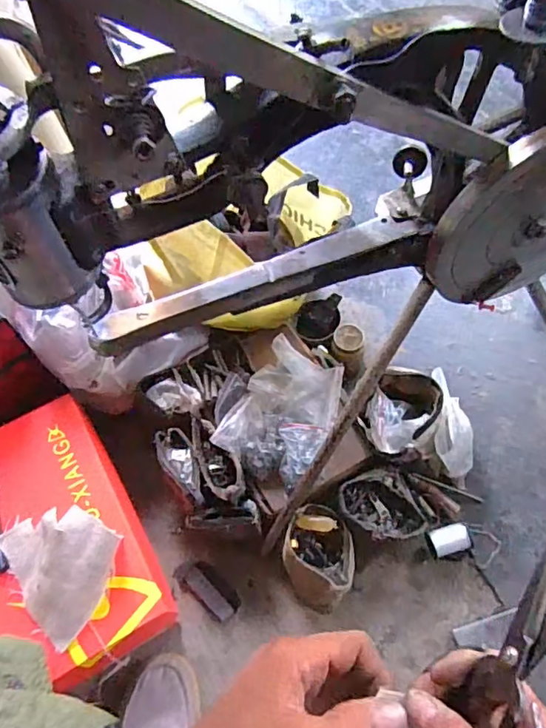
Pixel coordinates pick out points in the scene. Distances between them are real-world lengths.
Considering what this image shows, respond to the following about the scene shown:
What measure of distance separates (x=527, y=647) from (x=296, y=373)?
1.460 feet

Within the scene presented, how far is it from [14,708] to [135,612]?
0.269 metres

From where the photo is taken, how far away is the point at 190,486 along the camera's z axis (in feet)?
2.119

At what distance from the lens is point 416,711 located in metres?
0.298

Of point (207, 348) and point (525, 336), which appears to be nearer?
point (207, 348)

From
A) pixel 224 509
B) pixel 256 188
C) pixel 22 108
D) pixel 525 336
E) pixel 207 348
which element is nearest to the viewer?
pixel 22 108

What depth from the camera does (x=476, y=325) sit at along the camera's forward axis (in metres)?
0.881

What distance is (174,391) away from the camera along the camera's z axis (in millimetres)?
744

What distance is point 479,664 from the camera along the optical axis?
0.324 meters

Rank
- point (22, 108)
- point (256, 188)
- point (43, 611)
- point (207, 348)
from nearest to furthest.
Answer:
point (22, 108) → point (256, 188) → point (43, 611) → point (207, 348)

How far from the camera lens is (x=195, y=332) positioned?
0.771m

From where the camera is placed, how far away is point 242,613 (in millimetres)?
668

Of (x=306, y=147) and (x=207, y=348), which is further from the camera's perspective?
(x=306, y=147)

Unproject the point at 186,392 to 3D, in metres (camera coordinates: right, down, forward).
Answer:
(-0.117, 0.038, 0.734)

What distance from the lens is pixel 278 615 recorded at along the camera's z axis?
2.199 feet

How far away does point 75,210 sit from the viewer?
0.281 metres

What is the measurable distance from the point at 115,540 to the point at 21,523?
114mm

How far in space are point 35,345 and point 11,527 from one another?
21.4 cm

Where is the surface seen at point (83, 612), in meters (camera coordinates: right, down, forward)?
(-0.195, 0.256, 0.564)

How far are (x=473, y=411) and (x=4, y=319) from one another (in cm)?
63.9

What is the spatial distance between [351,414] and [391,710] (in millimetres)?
304

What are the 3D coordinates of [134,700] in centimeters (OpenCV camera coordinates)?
(-15.0, 36.3, 59.1)

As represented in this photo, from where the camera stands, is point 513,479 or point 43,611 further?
point 513,479
